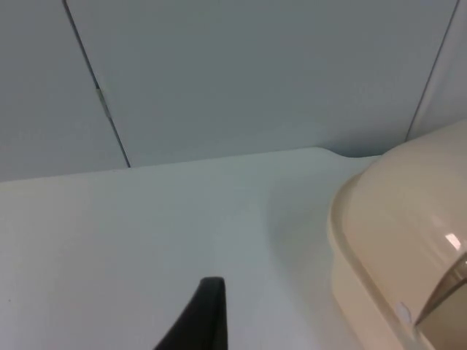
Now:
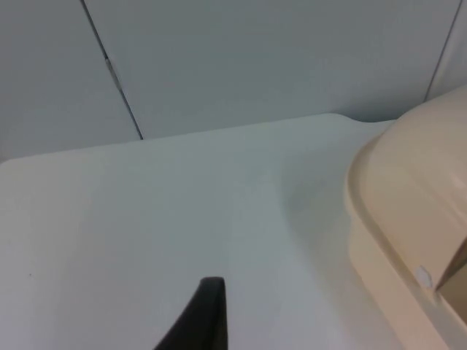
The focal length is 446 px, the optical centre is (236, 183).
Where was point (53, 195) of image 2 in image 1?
[37, 221]
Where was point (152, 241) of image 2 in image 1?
[136, 270]
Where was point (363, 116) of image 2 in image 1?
[347, 151]
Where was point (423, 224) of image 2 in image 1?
[403, 261]
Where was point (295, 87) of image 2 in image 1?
[282, 121]
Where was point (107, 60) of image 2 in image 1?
[98, 89]
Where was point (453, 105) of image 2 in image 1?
[431, 146]
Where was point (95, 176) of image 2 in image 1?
[80, 202]
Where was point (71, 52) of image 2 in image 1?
[63, 81]
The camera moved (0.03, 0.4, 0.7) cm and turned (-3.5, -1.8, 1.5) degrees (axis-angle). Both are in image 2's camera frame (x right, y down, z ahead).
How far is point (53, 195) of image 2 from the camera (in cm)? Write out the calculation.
Same point in image 1: (37, 221)
Lens distortion: small
Corrected for the turn = (37, 221) rotated by (3.5, 1.8, -1.5) degrees = (55, 198)
Shift in y = 198 − 195 = 3 px, too small to triangulate
Depth by eye ≈ 58.3 cm
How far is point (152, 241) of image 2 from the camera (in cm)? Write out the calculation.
Same point in image 1: (136, 270)
Lens distortion: small
Corrected for the turn = (136, 270) rotated by (3.5, 1.8, -1.5) degrees = (153, 244)
Shift in y = 244 − 241 = 3 px, too small to triangulate
Depth by eye ≈ 53.2 cm
